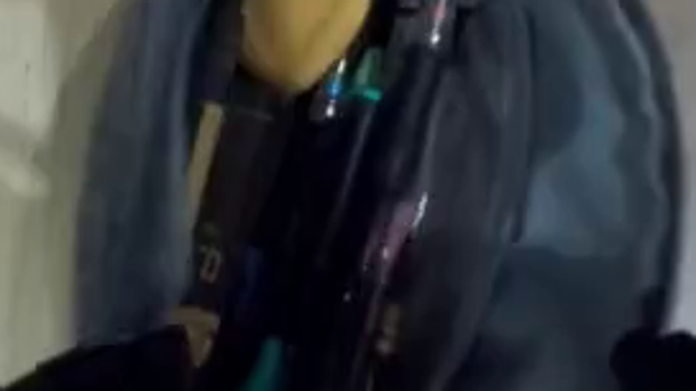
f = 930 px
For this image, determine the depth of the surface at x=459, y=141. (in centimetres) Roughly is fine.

25 centimetres

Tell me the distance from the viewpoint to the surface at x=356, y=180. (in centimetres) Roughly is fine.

25 centimetres

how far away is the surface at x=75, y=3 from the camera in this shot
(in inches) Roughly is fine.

10 inches

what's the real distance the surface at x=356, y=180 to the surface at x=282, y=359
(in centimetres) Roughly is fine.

5 centimetres

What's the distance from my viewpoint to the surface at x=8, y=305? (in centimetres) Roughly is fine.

26 centimetres

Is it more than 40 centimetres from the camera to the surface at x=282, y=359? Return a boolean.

false

